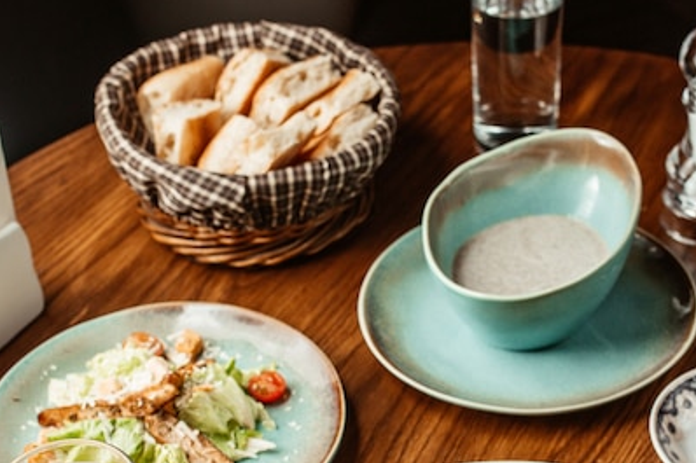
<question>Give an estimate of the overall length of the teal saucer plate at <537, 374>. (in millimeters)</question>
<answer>189 mm</answer>
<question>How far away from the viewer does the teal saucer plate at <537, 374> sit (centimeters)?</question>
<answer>108.4 cm</answer>
